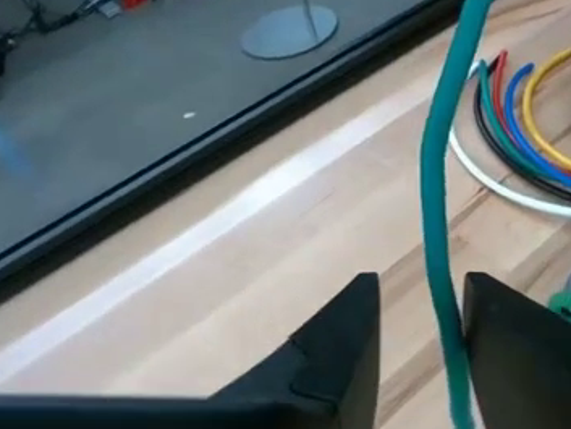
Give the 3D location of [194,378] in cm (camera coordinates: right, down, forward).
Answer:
(-4.1, 7.6, 25.1)

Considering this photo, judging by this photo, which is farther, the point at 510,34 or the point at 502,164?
the point at 510,34

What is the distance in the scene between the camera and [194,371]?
25.3 centimetres

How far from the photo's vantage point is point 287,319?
257 mm

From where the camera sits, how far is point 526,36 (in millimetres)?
358

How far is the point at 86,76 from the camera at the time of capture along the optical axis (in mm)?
2473

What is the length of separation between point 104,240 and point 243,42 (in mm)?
2080

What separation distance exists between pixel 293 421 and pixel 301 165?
0.294 metres

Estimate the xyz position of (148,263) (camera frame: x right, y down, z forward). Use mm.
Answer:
(-76, 27, 310)

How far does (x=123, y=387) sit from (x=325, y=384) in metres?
0.221

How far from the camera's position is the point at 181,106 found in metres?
2.078

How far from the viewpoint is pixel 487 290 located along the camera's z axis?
0.088 metres

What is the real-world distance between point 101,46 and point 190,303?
2.673 metres

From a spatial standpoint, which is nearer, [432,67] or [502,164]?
[502,164]

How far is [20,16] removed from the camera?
3.110 metres

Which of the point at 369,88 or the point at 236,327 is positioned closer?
the point at 236,327

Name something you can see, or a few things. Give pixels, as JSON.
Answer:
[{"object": "thin green cord", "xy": [437, 125]}]

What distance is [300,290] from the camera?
0.267 metres
